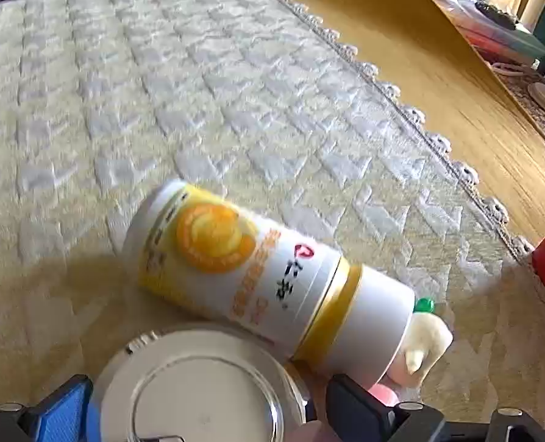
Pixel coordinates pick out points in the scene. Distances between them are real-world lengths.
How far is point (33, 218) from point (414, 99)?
30.9 centimetres

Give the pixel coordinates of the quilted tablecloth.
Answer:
(33, 142)

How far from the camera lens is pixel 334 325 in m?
0.151

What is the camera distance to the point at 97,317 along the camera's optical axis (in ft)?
0.568

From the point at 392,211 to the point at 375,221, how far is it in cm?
1.6

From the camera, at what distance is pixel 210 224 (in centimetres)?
16.0

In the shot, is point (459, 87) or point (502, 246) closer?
point (502, 246)

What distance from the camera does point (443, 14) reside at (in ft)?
1.548

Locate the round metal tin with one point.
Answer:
(198, 431)

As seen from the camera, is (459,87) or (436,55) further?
(436,55)

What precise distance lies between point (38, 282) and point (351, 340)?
13.1 centimetres

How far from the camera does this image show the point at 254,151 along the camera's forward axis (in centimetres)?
26.8

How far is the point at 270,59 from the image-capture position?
35.7 cm

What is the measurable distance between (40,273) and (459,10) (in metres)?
0.549

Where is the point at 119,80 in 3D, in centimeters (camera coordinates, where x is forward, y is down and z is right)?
(29.6, -10.0, -10.3)

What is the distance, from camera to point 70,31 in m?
0.339

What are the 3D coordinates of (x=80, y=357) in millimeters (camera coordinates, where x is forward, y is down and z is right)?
(159, 52, -73)

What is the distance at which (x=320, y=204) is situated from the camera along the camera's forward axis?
248 mm

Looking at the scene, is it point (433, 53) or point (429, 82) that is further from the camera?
point (433, 53)
